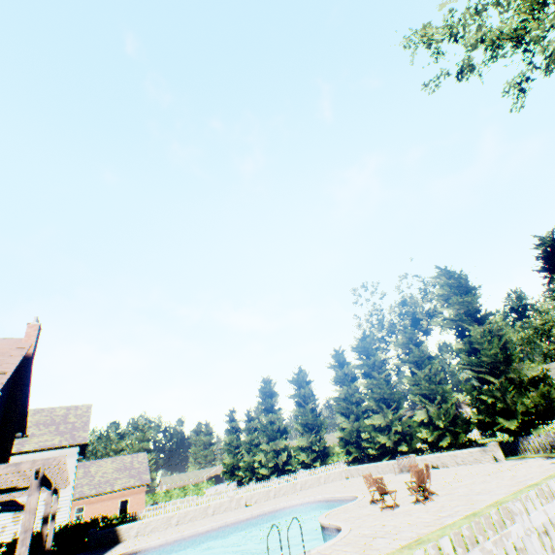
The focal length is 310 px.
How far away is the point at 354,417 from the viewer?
32.0 meters

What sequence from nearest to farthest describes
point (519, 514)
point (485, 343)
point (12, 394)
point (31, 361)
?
point (519, 514) < point (12, 394) < point (31, 361) < point (485, 343)

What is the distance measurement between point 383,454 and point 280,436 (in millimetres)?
20201

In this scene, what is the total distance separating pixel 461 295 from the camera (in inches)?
943

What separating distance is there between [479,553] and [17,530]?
3405cm

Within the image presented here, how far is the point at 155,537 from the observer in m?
19.2

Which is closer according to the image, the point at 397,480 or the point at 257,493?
the point at 397,480

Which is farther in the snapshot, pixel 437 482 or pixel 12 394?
pixel 12 394

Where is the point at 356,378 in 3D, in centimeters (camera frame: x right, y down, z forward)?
(891, 1122, 3451)

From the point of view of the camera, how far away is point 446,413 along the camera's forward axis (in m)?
24.2

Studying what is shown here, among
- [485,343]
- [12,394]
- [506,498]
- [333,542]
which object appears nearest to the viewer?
[333,542]

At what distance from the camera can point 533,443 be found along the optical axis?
18377 mm

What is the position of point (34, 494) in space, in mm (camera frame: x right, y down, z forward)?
(-4155, 3723, 5656)

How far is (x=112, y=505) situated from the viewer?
4282 centimetres

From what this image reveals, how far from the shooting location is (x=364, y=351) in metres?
30.8

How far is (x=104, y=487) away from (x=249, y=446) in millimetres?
19823

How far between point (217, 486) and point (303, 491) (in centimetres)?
4616

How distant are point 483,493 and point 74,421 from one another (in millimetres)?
34259

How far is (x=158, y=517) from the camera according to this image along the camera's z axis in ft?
71.4

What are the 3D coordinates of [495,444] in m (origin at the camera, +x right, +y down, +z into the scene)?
(13.07, 9.98, 18.37)

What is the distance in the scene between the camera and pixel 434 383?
24730 mm

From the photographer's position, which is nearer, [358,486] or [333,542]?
[333,542]

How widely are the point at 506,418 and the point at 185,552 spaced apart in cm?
2077
